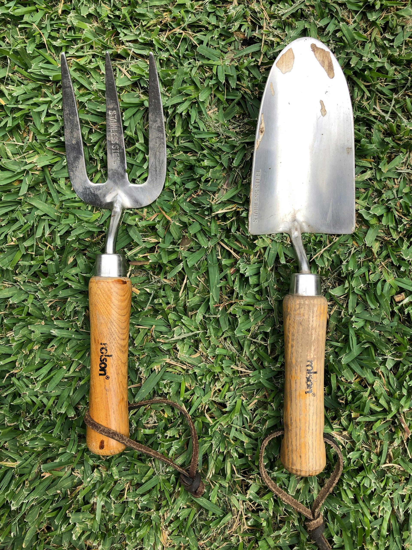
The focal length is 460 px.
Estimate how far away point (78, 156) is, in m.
0.333
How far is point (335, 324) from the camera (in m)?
0.339
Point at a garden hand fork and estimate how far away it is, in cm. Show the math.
Location: (111, 264)
Opposite edges: (108, 55), (108, 454)
Size in pixels = 454 − 55 = 399 px
Real size ≈ 27.1 cm
Distance = focal length × real size ÷ size in pixels = 460 × 27.1 ÷ 399 = 31.2 cm
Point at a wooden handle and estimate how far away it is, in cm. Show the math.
Location: (303, 383)
Opposite edges: (303, 474), (305, 296)
Size in pixels = √((305 − 303)² + (474 − 296)²) = 178 px
Real size ≈ 11.6 cm
Distance = focal length × real size ÷ size in pixels = 460 × 11.6 ÷ 178 = 30.0 cm
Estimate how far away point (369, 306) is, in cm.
33.5
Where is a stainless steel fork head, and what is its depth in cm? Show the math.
Location: (116, 150)
Opposite edges: (106, 53), (114, 253)
Size in pixels = √((114 − 106)² + (253 − 53)²) = 200 px
Real size ≈ 14.5 cm
Distance = focal length × real size ÷ size in pixels = 460 × 14.5 ÷ 200 = 33.4 cm
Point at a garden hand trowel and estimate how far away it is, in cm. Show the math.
Location: (305, 206)
Opposite edges: (301, 473), (305, 38)
Size in pixels = √((305 − 301)² + (473 − 38)²) = 435 px
Real size ≈ 30.5 cm
Distance = focal length × real size ÷ size in pixels = 460 × 30.5 ÷ 435 = 32.3 cm
